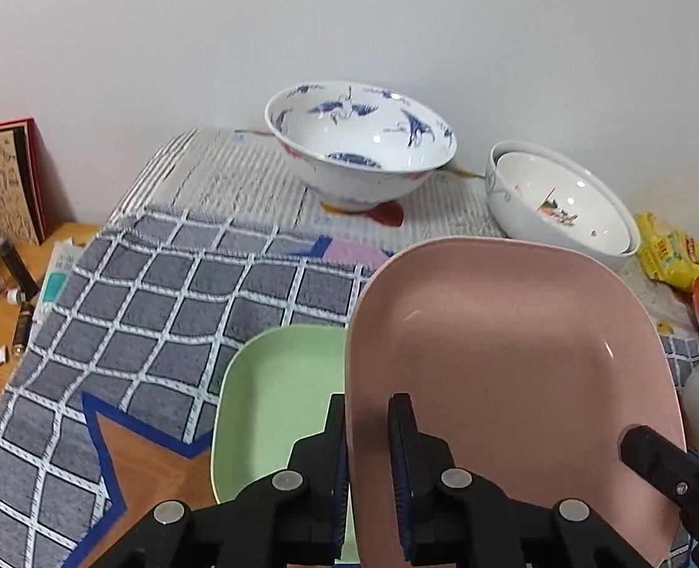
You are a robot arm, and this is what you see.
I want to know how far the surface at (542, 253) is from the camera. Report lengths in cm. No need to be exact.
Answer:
around 16 cm
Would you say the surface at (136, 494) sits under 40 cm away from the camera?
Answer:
yep
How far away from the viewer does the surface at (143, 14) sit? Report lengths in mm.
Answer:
around 325 mm
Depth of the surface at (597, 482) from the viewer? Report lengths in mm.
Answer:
around 119 mm
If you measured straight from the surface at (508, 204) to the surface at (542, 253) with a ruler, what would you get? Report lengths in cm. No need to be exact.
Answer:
around 20 cm
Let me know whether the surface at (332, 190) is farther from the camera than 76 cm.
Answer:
nope
